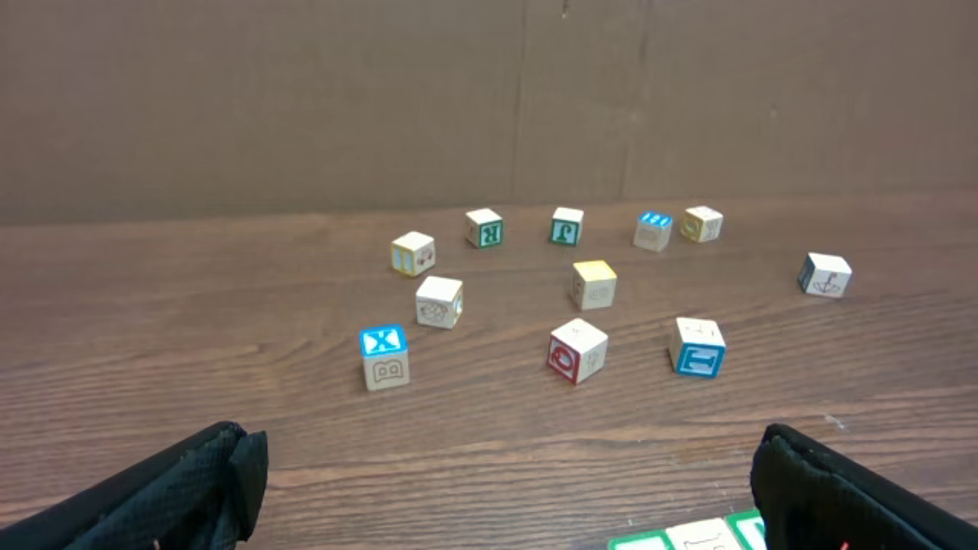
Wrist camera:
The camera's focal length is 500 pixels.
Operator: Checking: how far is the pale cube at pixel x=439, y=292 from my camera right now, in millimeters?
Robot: Around 394 millimeters.
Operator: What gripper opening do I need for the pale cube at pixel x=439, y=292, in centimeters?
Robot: Around 3.6 centimeters.
